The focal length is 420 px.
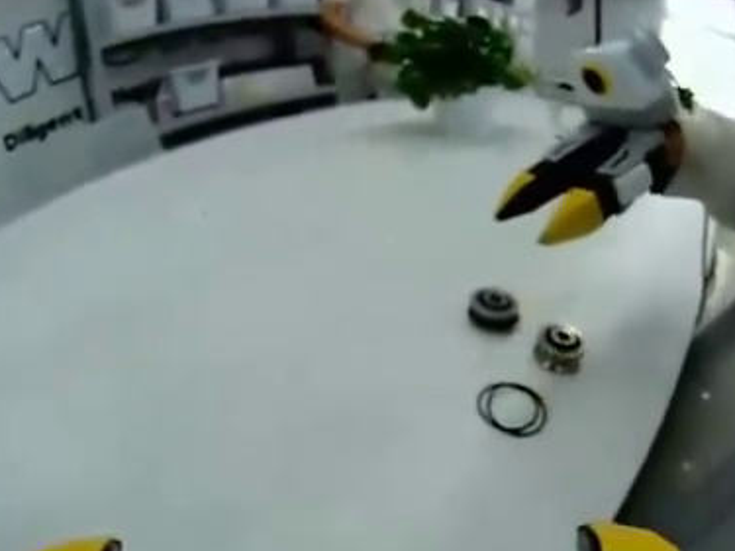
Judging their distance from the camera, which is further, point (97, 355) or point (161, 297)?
point (161, 297)

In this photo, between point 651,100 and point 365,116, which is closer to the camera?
point 651,100

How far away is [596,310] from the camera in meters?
0.351

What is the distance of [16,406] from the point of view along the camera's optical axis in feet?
0.853

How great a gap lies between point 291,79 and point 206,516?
273.9 centimetres

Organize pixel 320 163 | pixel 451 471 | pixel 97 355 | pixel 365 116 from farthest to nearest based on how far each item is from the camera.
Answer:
1. pixel 365 116
2. pixel 320 163
3. pixel 97 355
4. pixel 451 471

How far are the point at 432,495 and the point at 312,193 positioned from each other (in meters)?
0.489

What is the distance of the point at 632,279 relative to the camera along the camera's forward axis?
1.312 ft

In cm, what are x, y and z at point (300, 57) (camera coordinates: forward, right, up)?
(274.6, -45.4, 161.9)

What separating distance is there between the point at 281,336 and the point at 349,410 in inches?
3.87

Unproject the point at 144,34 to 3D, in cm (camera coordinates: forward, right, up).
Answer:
(160.4, -105.4, 125.6)

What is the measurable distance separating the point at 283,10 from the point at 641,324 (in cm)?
239.7

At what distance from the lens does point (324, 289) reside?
390 mm

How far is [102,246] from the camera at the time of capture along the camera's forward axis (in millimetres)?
525

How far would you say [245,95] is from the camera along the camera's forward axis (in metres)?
2.332

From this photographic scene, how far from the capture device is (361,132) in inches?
38.45

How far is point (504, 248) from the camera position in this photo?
453 mm

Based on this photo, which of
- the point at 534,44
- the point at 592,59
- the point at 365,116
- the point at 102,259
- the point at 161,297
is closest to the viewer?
the point at 592,59

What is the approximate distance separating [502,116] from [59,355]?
131.2cm

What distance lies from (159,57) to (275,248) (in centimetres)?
245.9

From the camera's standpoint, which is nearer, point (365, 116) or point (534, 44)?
point (365, 116)

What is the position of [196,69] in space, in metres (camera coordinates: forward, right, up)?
(2.024, -0.924, 1.207)

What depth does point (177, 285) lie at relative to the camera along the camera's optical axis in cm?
41.1
